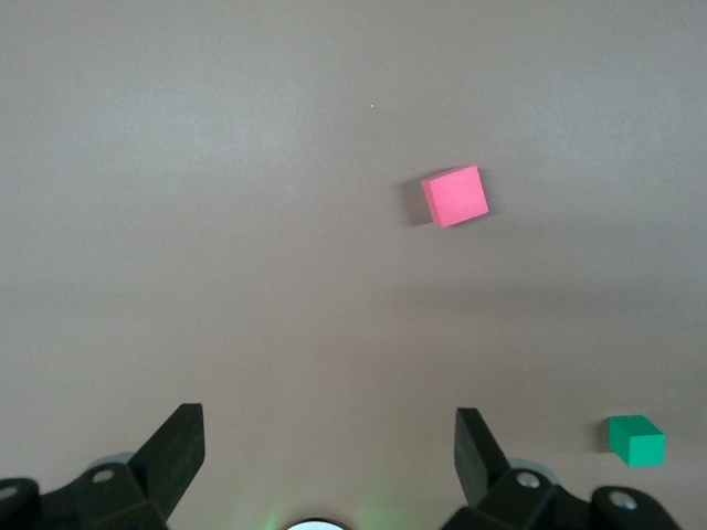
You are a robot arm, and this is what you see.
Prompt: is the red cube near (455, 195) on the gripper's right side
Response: yes

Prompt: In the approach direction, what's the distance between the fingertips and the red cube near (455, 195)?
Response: 0.362 meters or so.

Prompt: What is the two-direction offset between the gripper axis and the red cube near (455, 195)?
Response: Go 0.128 meters to the right and 0.120 meters up.

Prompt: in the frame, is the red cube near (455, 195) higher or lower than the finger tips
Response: In the frame, the red cube near (455, 195) appears higher than the finger tips.

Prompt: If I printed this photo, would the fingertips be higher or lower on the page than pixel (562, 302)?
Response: In the photo, the fingertips appear lower than pixel (562, 302).

